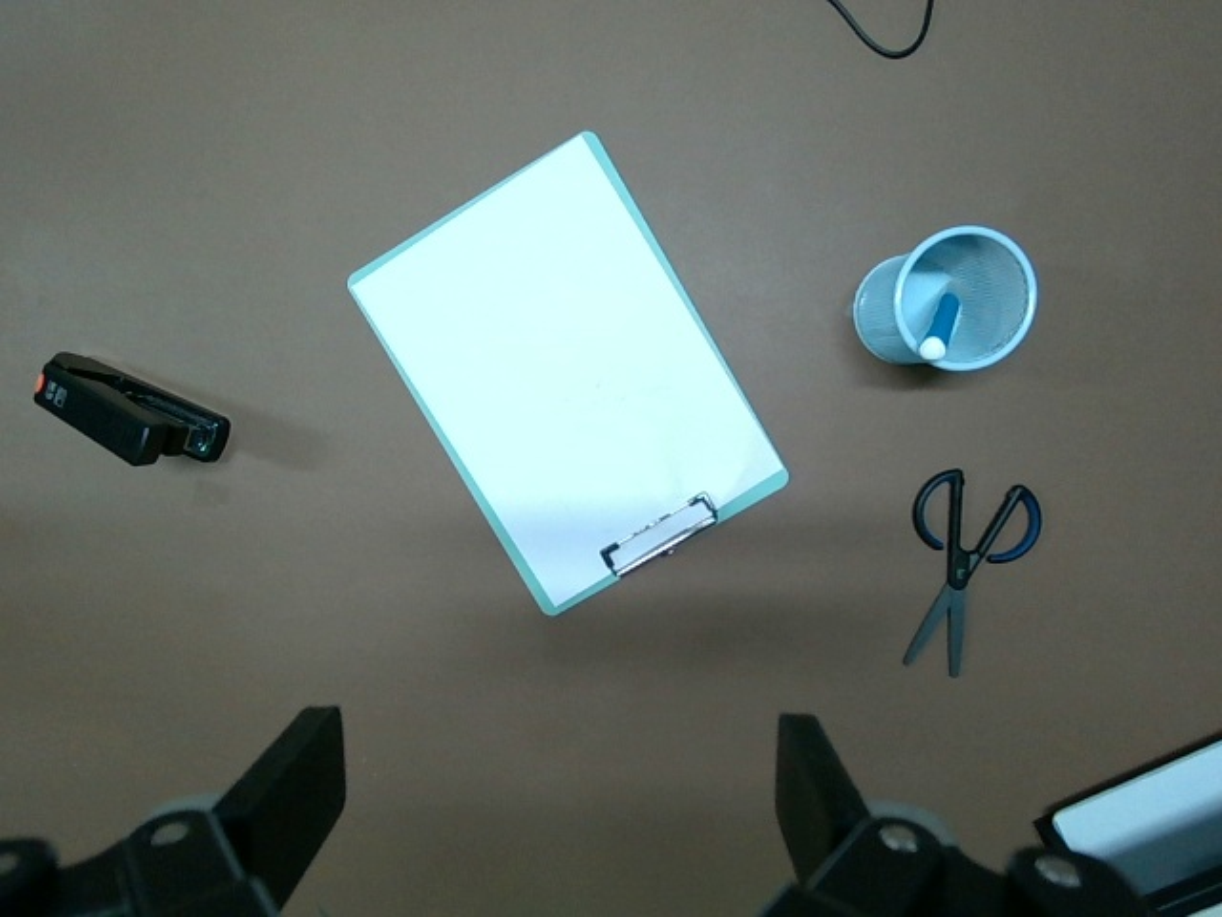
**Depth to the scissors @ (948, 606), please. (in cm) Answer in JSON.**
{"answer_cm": 57.5}

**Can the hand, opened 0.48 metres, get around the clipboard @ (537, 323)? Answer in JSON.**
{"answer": true}

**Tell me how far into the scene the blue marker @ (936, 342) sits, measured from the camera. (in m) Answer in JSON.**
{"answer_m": 0.445}

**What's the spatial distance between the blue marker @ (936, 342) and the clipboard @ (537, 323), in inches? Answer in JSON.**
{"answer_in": 11.2}

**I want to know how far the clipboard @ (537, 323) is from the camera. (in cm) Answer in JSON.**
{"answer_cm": 56.7}

